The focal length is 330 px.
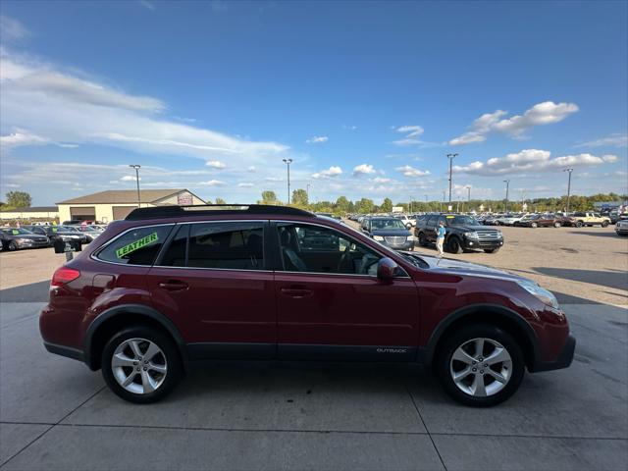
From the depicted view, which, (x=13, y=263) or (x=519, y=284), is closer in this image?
(x=519, y=284)

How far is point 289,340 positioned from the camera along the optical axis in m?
2.99

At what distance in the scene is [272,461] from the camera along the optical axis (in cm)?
233

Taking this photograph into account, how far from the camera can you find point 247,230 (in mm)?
3143

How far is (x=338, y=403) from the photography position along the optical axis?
302cm

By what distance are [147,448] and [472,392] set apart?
2765 mm

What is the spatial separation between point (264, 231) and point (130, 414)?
2020 millimetres

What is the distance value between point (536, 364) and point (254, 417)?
2.57m

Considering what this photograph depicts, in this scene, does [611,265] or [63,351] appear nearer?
[63,351]

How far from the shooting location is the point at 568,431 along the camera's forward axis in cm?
267

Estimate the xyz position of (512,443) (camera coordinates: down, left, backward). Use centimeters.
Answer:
(162, -155, -254)

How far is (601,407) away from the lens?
298 centimetres

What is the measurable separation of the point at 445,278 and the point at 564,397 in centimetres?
170

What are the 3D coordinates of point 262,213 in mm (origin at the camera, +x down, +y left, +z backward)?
(-218, 508, -3217)

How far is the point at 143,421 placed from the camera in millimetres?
2801

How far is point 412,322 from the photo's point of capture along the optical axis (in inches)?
115

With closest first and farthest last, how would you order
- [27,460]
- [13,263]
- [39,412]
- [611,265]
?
[27,460]
[39,412]
[611,265]
[13,263]

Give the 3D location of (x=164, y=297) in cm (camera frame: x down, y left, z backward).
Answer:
(57, 136, -296)

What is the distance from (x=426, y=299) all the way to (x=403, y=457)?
1227 millimetres

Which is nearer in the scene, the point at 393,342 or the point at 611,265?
the point at 393,342

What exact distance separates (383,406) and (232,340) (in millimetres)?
1514

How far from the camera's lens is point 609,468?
2.27 metres

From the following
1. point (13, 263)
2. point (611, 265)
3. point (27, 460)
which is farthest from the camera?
point (13, 263)
